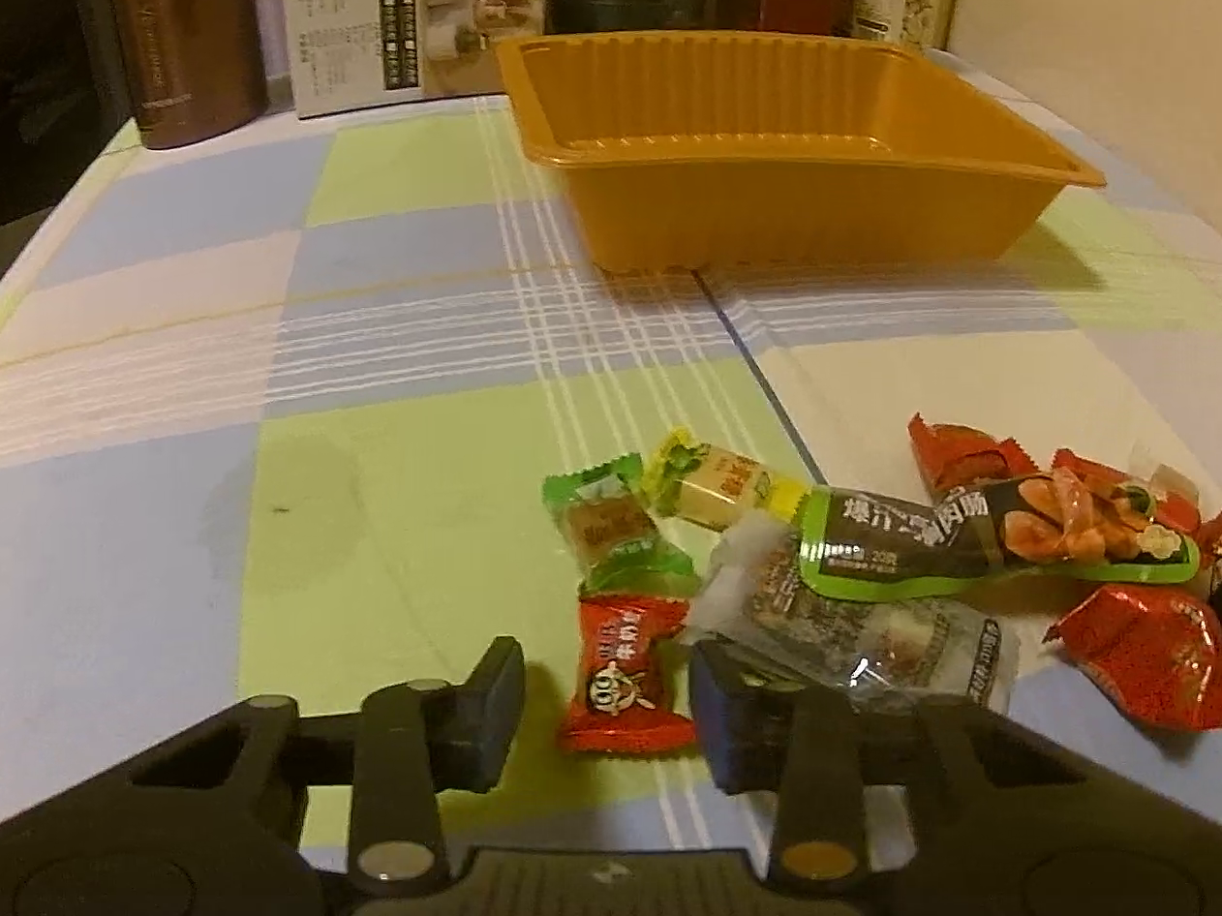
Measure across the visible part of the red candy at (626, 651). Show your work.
Actual size ≈ 3.8 cm
Edge pixels: (626, 595), (626, 754)
Size in pixels = 754 - 595 = 159 px
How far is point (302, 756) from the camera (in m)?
0.09
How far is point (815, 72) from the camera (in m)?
0.40
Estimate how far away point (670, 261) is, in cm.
29.6
